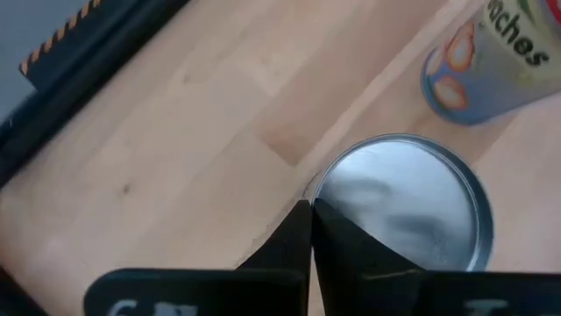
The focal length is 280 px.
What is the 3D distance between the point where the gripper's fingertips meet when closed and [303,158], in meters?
0.10

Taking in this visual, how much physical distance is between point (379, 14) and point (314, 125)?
0.332ft

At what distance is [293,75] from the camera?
0.21 m

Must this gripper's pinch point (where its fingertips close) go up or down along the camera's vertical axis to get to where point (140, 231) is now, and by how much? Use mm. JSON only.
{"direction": "down", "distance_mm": 31}

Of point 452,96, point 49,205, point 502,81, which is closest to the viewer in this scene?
point 502,81

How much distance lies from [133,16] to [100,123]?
0.274 ft

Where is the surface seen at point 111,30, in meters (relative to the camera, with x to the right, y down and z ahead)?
(-0.126, -0.096, 0.206)

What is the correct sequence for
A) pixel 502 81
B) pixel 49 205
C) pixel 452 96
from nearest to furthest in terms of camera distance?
pixel 502 81 → pixel 452 96 → pixel 49 205

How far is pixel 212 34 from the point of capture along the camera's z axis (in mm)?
217

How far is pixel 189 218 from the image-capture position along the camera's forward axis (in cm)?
20.2

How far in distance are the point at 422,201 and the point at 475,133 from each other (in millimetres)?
122

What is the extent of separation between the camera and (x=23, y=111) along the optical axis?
7.90 inches

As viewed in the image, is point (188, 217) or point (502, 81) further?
point (188, 217)

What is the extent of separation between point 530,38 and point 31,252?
12.61 inches

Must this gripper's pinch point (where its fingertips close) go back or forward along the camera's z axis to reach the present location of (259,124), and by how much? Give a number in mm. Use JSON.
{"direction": "forward", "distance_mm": 99}

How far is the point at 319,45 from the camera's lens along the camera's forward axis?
0.21 m

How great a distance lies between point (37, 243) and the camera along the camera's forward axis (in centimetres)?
20.2

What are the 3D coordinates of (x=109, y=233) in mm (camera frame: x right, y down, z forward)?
(-125, 52, 202)

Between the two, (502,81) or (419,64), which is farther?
(419,64)

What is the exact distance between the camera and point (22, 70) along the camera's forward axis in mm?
210

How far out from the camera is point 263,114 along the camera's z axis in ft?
0.69

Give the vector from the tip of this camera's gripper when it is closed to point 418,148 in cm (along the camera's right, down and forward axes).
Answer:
(4.8, -2.4, 1.3)

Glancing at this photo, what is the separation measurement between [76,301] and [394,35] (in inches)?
11.84

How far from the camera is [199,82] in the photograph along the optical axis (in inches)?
8.39

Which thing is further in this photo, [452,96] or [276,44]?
[276,44]

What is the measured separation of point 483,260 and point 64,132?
272mm

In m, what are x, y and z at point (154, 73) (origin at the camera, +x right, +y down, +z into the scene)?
(-0.097, -0.066, 0.214)
